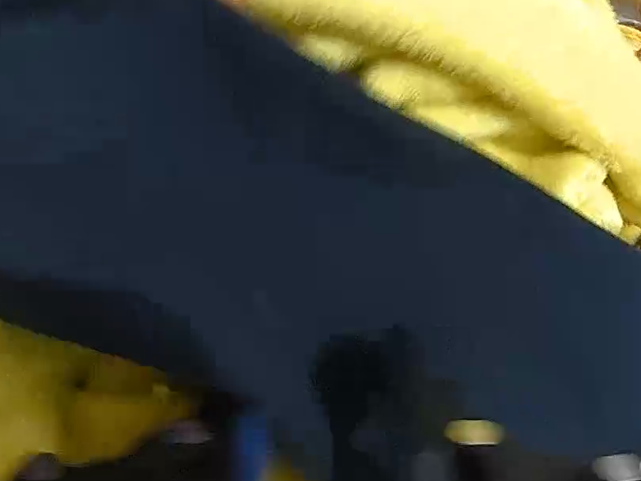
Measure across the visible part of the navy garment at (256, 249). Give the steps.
Real span ≈ 8.2 cm
Edges: (171, 380), (361, 91)
Apparent span = √((361 − 171)² + (380 − 91)²) = 346 px
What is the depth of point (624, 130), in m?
0.15
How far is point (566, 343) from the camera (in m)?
0.13
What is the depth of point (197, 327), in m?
0.10
